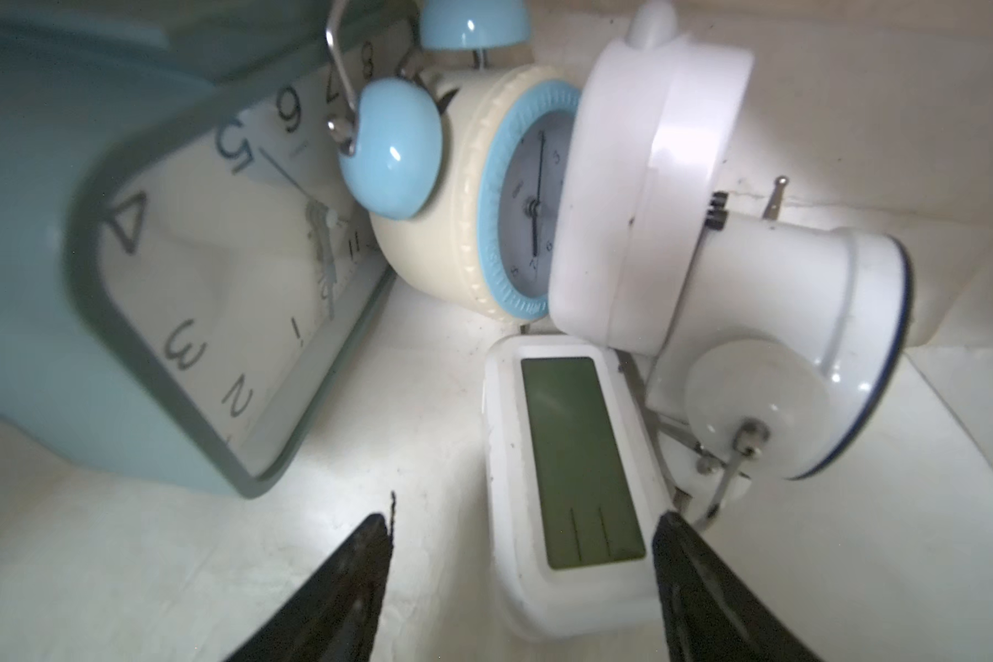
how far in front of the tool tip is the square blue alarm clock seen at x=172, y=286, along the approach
about 0.7 cm
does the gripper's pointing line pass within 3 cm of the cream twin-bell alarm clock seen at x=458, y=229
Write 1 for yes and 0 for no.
0
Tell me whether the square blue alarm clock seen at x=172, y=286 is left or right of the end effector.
left
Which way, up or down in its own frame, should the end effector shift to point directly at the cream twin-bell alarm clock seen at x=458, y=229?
up
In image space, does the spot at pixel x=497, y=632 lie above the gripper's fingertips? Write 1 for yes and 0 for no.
0
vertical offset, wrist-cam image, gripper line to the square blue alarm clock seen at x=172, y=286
6.1 cm up
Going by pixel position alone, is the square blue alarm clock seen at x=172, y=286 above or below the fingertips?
above
